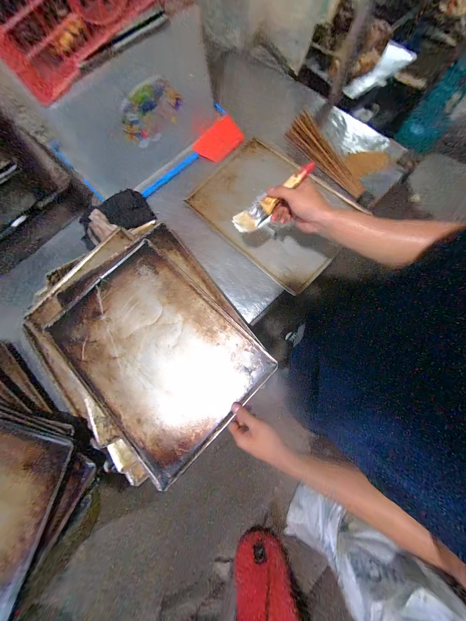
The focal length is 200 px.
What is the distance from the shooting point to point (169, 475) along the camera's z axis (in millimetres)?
389

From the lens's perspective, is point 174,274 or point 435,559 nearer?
point 435,559

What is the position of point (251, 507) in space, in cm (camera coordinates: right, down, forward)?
(10.2, 109.9, 113.8)

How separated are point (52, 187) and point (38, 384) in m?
0.517

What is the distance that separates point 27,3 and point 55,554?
3.178 feet

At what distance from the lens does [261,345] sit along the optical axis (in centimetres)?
45.0

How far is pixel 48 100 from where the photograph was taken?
422mm

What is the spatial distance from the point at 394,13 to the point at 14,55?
1172mm

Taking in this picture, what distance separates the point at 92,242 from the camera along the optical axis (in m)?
0.574

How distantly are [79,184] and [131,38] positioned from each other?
344mm

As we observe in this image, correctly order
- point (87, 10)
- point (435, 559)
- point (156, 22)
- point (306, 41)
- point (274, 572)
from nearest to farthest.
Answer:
1. point (435, 559)
2. point (87, 10)
3. point (156, 22)
4. point (306, 41)
5. point (274, 572)

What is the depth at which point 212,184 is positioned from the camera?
0.637 metres

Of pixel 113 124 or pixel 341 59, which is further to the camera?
pixel 341 59

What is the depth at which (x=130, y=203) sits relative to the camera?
598mm

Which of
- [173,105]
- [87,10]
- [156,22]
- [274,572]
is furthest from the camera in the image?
[274,572]

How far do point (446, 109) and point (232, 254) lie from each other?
64.04 inches

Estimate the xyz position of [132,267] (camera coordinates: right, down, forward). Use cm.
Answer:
(-25.1, -10.8, 50.9)

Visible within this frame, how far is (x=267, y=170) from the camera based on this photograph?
0.643m

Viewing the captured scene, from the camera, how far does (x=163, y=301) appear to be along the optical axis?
1.583 ft

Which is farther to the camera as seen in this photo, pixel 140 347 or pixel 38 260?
pixel 38 260

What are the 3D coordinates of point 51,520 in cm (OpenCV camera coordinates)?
(-34.0, 39.6, 38.3)

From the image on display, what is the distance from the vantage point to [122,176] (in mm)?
605

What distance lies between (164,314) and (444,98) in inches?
70.65
